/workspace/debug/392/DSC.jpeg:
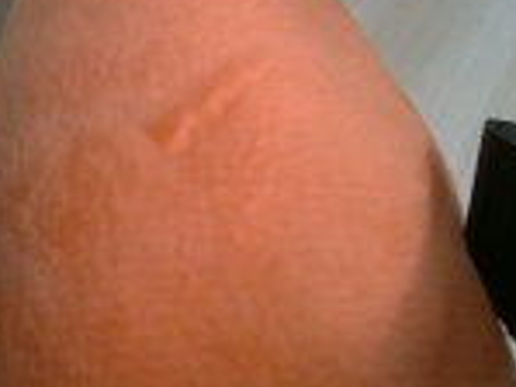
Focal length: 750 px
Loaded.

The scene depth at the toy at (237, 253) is 8.5 centimeters.
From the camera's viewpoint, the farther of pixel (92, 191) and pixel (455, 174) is pixel (455, 174).
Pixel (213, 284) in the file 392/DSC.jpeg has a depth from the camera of 8.3 centimeters.
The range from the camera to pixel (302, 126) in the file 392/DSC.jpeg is 9.2 centimeters.
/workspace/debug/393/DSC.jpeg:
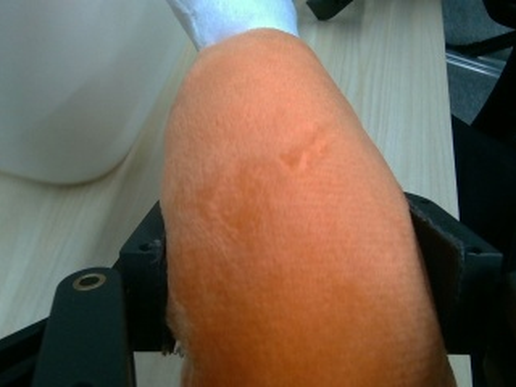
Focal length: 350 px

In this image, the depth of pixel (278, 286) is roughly 6.3 centimeters.
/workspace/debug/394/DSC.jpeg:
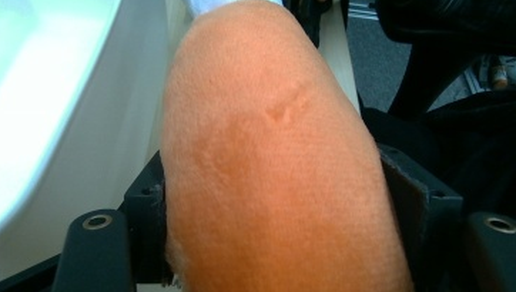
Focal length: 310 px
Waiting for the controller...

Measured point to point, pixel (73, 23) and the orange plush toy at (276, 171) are 31.3 centimeters apart.
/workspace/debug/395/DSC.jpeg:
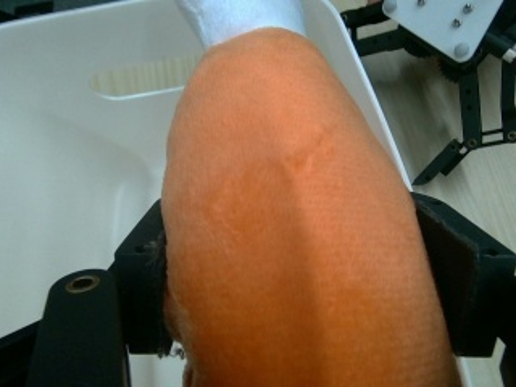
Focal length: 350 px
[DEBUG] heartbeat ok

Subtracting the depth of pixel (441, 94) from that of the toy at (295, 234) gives -22.7 centimeters.
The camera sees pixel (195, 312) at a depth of 6.5 centimeters.
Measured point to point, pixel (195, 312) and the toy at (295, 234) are 2.4 centimeters apart.
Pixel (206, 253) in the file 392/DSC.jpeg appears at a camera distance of 8.4 centimeters.
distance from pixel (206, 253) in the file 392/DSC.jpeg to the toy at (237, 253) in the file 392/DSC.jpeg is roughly 0.3 centimeters
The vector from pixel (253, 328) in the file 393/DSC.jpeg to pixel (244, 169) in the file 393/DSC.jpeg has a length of 3.1 centimeters.
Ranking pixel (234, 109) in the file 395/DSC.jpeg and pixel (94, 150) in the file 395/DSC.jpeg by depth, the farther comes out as pixel (94, 150) in the file 395/DSC.jpeg.
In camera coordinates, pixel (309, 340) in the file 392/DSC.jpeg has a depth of 8.4 centimeters.
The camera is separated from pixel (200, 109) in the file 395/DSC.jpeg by 8.2 centimeters.
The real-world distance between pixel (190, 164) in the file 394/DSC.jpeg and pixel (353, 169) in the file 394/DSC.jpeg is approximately 3.9 centimeters.
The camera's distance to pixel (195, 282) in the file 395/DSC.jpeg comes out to 6.6 centimeters.
